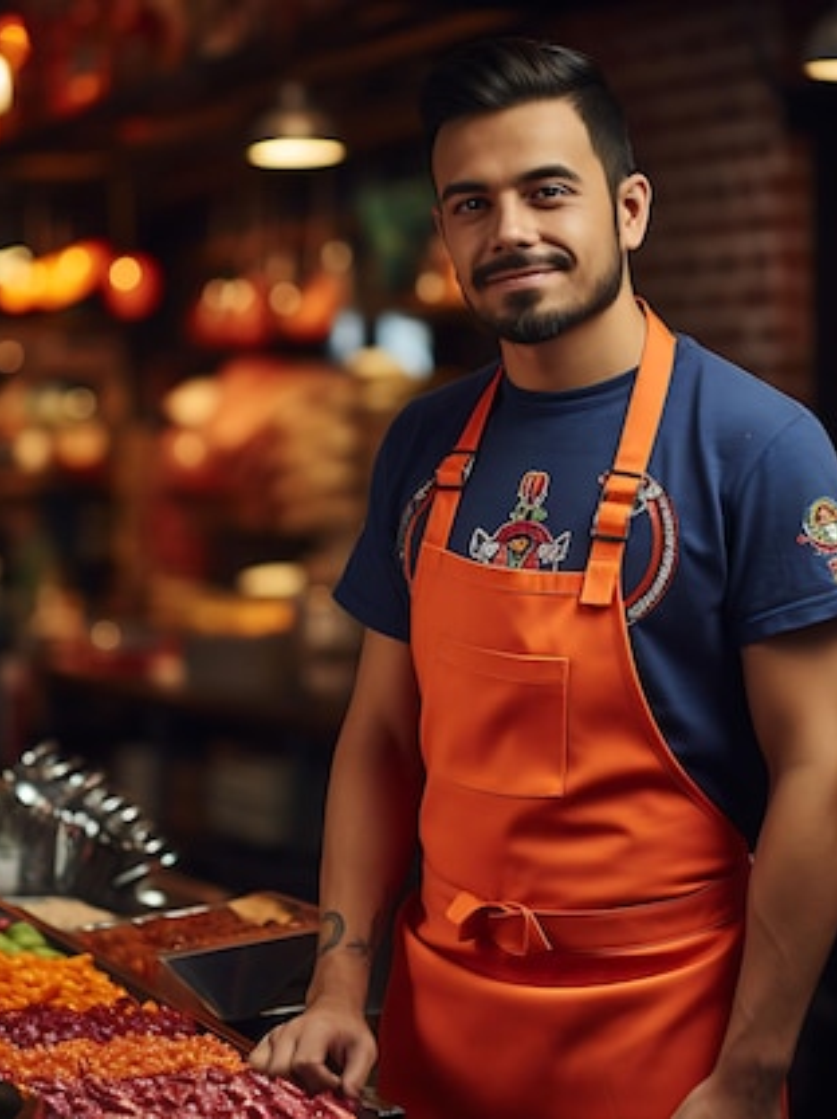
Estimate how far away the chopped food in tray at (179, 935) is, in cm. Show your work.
Endpoints: (92, 957), (315, 910)
Actual size ≈ 34.9 cm
Apparent size = √((315 − 92)² + (957 − 910)²) = 228 px
Focal length ≈ 2240 px
Depth = focal length × actual size / apparent size = 2240 × 34.9 / 228 = 342.9 cm
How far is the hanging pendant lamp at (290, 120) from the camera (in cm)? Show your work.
Endpoints: (247, 147), (345, 148)
Actual size ≈ 29.4 cm
Apparent size = √((345 − 247)² + (148 − 147)²) = 98 px
Depth = focal length × actual size / apparent size = 2240 × 29.4 / 98 = 672.0 cm
